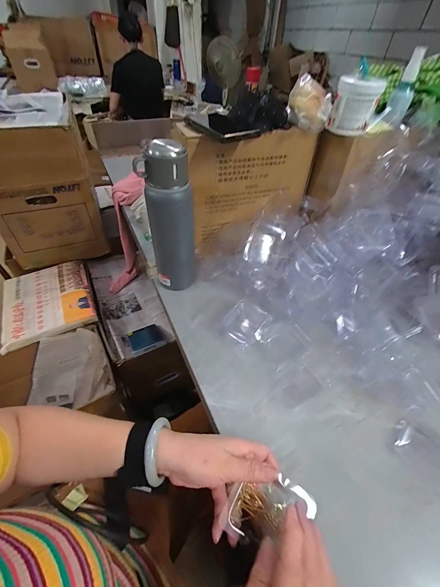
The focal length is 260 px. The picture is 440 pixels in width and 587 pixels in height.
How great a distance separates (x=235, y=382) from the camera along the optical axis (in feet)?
1.371

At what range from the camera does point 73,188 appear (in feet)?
2.972

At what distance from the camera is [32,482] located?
0.283 meters

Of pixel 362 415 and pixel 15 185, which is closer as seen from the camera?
pixel 362 415

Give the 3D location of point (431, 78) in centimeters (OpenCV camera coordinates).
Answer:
(42.4, -43.0, 51.5)

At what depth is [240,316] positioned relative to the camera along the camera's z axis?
1.644ft

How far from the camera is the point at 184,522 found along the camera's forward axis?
496mm

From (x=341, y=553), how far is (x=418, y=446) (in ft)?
0.597

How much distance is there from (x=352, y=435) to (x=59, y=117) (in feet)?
4.151

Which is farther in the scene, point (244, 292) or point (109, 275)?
point (109, 275)

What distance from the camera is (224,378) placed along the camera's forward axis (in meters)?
0.421

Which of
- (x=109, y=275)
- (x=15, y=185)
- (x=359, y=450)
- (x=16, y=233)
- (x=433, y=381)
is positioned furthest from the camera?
(x=109, y=275)

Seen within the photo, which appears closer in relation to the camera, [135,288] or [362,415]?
[362,415]

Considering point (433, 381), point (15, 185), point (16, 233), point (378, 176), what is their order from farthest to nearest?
point (16, 233)
point (15, 185)
point (378, 176)
point (433, 381)

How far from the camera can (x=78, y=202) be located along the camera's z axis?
95.3 cm

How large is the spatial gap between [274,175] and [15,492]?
65.5 cm

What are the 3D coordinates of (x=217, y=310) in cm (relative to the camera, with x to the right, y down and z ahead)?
(-0.6, 3.4, 52.0)

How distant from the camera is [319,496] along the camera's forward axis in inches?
12.26

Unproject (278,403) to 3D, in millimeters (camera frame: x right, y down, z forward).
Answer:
(90, 169, 396)

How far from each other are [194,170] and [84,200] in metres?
0.648

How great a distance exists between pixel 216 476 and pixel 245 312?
0.288 metres

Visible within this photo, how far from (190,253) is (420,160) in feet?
1.590

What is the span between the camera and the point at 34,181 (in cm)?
83.5
